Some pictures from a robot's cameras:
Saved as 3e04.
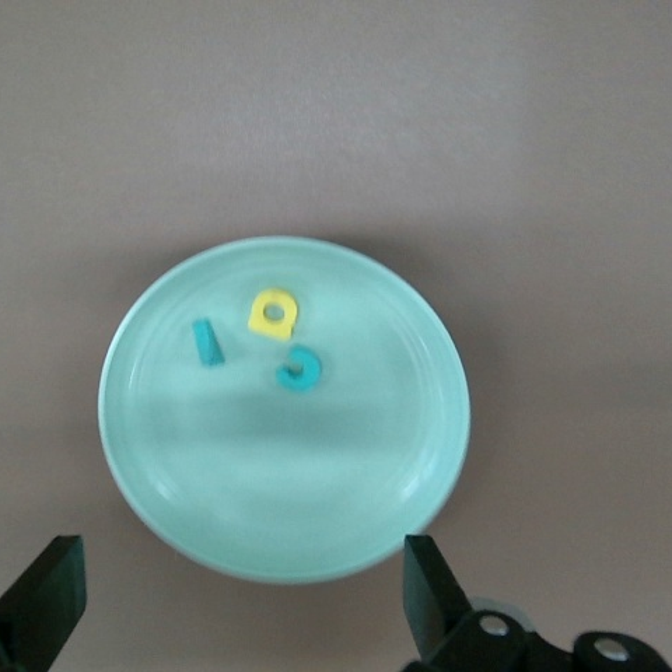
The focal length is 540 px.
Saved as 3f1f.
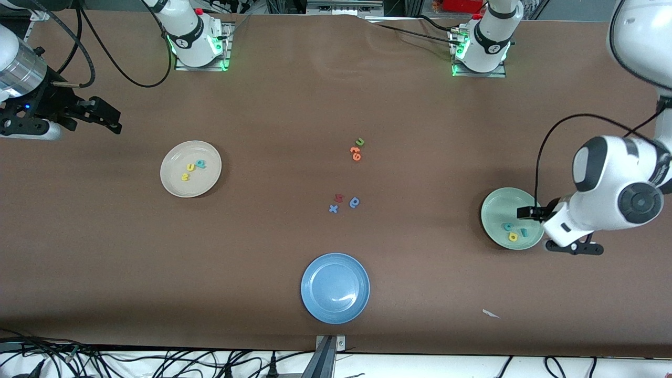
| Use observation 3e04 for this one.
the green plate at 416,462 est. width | 0.196 meters. |
